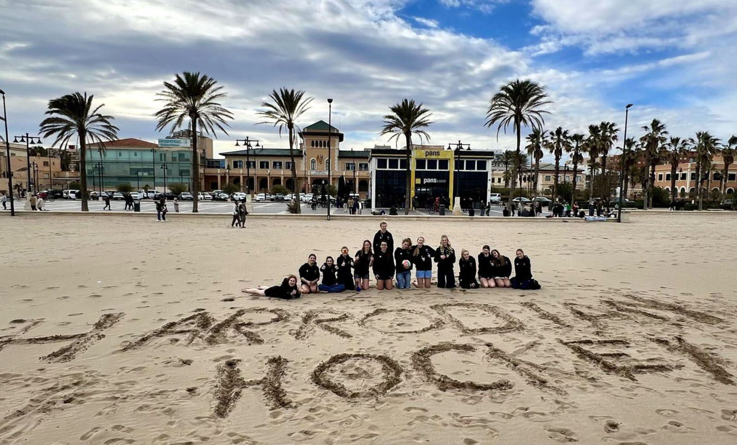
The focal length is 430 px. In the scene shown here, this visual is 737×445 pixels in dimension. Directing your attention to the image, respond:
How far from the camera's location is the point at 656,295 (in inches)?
371

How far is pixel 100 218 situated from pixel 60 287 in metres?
23.9

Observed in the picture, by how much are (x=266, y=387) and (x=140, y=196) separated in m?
68.3

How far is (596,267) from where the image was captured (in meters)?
12.9

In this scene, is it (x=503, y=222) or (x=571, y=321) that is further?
(x=503, y=222)

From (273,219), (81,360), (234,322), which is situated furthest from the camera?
(273,219)

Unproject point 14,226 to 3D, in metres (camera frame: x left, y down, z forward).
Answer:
(19.25, 0.23, 23.16)

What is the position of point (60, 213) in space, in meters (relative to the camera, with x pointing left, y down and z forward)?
(23.22, -0.69, 32.12)

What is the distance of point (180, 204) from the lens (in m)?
53.6

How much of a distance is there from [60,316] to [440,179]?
48.0m

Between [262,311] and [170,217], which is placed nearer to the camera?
[262,311]

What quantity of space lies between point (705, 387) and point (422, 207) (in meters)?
47.6

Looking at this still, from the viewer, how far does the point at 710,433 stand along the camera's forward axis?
4.17 meters

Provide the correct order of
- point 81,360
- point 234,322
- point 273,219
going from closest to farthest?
point 81,360, point 234,322, point 273,219

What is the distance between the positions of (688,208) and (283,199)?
54560 mm

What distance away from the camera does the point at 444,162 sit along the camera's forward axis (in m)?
52.6

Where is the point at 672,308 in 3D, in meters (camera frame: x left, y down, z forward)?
(-5.98, 1.70, 8.38)

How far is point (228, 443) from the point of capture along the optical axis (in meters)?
4.04

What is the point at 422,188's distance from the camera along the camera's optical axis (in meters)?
53.0

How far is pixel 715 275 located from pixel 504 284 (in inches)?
252

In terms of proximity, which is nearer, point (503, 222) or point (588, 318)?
point (588, 318)

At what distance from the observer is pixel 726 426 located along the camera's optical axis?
169 inches

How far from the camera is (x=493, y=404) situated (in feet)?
15.6
